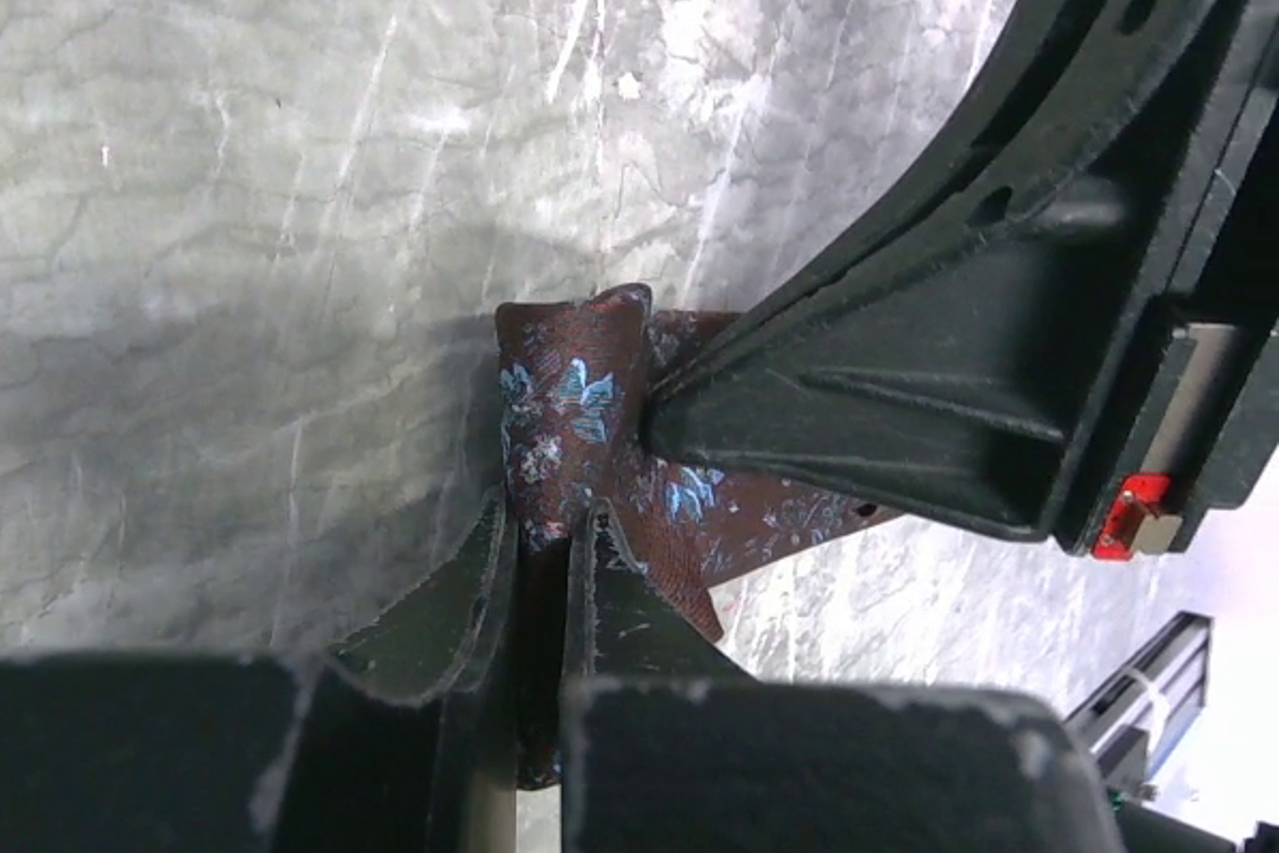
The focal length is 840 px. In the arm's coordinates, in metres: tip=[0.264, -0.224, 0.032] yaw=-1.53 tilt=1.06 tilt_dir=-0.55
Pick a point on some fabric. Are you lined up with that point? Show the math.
Fabric: pixel (581, 365)
Going straight down, the gripper lands at: (486, 497)
Gap right in the picture: about -0.004 m
Gap up in the picture: about 0.026 m
Picture right, in the arm's axes = (cos(yaw), sin(yaw)) = (cos(-1.53), sin(-1.53)) = (0.041, -0.999)
Picture up, in the arm's axes = (-sin(yaw), cos(yaw)) = (0.999, 0.041)
Move = gap right * picture right + gap up * picture up = -0.004 * (0.041, -0.999) + 0.026 * (0.999, 0.041) = (0.026, 0.005) m
Target = tip + move = (0.264, -0.224) + (0.026, 0.005) = (0.290, -0.219) m
Length of the move = sqrt(0.026^2 + 0.005^2) = 0.026 m
Lined up (within 0.02 m)? 0.026 >= 0.02, so no
